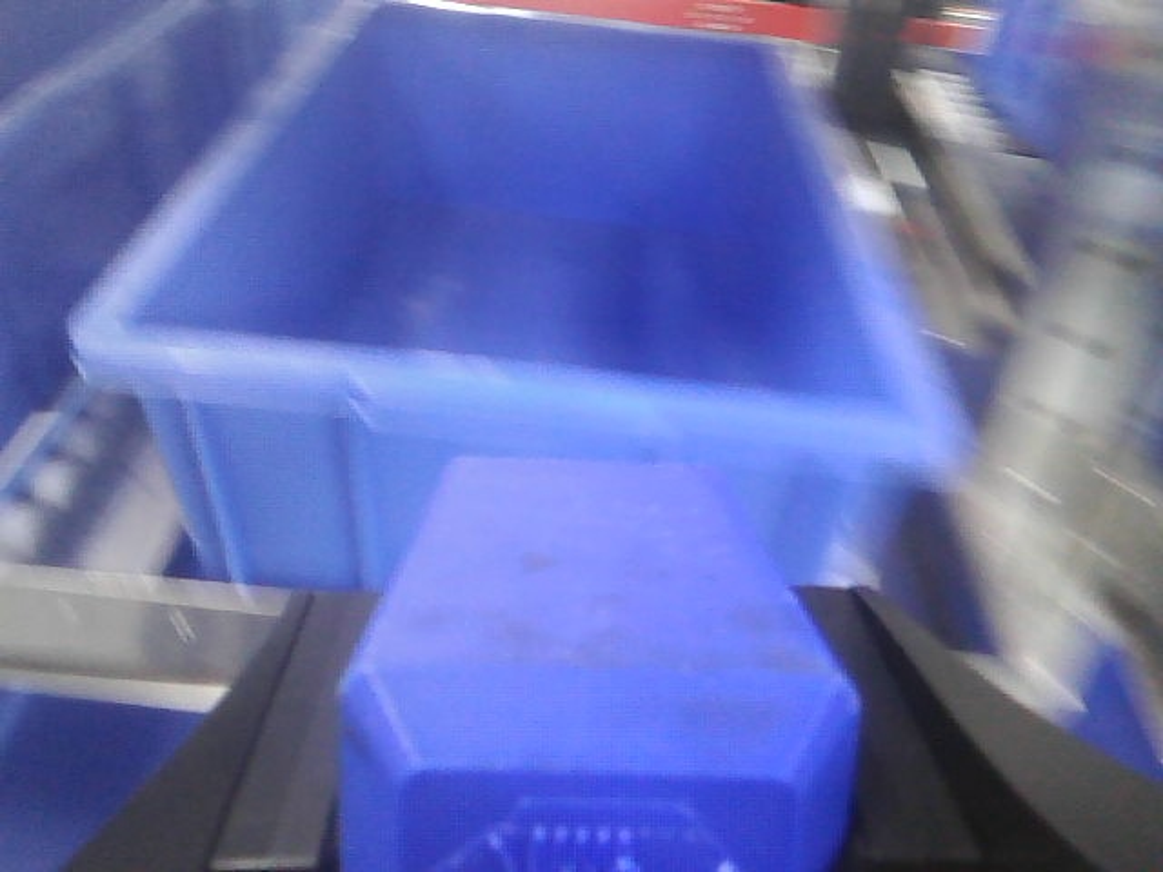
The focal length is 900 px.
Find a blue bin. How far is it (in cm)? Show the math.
Location: (587, 685)
Edges: (351, 665), (836, 665)
Apparent span = 836 - 351 = 485 px
Actual span ~ 4.0 cm
Distance from the camera = focal length * actual span / apparent span = 900 * 4.0 / 485 = 7.4 cm
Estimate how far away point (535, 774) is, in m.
0.06
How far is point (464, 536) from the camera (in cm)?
9.6
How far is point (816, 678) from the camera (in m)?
0.07
